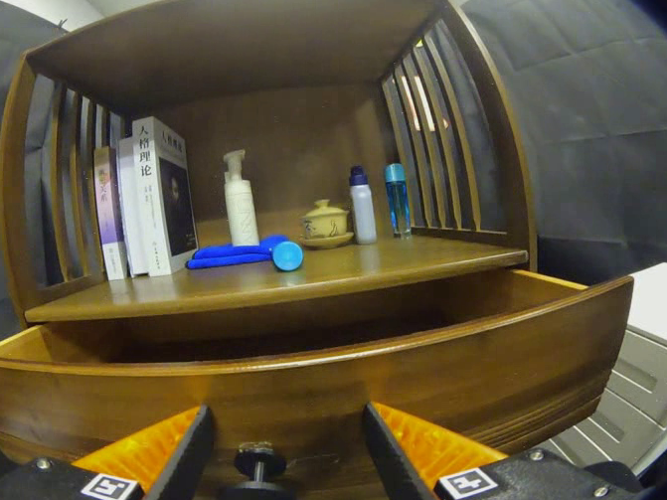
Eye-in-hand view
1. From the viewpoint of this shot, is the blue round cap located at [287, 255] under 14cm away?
no
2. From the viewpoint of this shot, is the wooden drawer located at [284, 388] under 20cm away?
yes
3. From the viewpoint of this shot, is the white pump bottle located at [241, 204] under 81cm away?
yes
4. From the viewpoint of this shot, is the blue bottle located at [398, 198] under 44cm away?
no
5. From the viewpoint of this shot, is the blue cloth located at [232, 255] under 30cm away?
no
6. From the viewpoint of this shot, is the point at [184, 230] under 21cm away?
no
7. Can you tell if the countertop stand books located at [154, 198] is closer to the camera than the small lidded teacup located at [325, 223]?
yes
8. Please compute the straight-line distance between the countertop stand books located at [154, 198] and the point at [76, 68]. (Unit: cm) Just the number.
27.8
